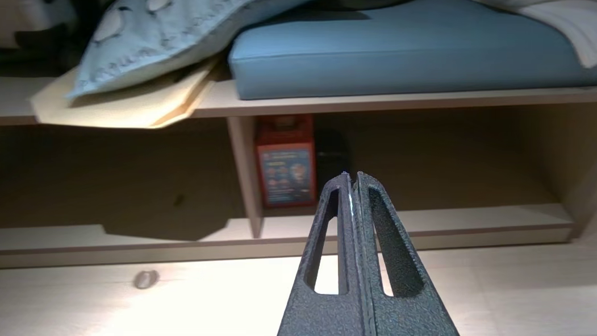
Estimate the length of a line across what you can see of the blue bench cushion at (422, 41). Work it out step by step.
Actual size ≈ 58.9 cm
Endpoints: (232, 49), (564, 36)
Size in the image = √((564 - 232)² + (49 - 36)²) = 332 px
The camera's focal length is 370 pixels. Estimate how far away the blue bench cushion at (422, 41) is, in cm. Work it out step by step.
Depth = focal length · actual size / size in the image = 370 · 58.9 / 332 = 65.6 cm
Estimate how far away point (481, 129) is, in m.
1.22
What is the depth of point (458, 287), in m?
0.87
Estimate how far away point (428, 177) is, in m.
1.06
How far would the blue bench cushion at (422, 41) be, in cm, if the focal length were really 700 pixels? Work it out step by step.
Depth = focal length · actual size / size in the image = 700 · 58.9 / 332 = 124.2 cm
